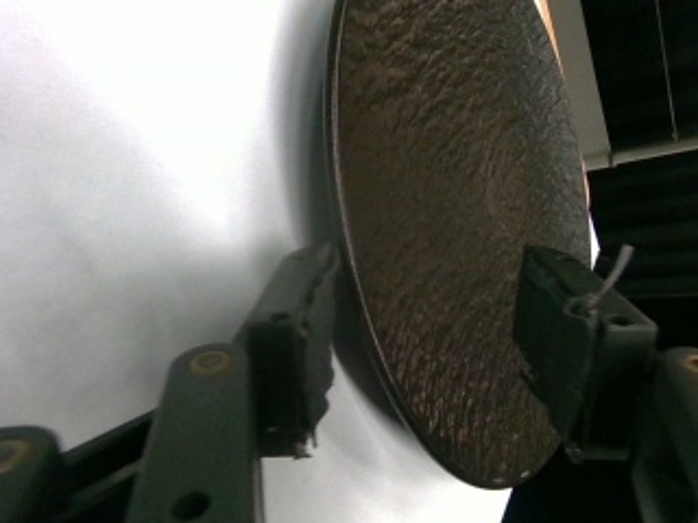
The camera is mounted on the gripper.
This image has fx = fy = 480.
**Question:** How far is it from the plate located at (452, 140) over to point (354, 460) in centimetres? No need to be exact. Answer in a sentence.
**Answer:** The actual distance between the plate located at (452, 140) and point (354, 460) is close to 12 centimetres.

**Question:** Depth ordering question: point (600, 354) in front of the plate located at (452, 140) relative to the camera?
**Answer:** yes

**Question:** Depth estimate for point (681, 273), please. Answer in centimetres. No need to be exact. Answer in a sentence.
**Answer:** Looking through the camera, point (681, 273) is about 175 centimetres away.

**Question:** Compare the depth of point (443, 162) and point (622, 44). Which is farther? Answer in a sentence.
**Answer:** When point (443, 162) and point (622, 44) are compared by camera distance, the farther is point (622, 44).

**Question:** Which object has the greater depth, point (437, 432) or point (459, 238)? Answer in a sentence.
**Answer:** Ranking point (437, 432) and point (459, 238) by depth, the farther comes out as point (459, 238).

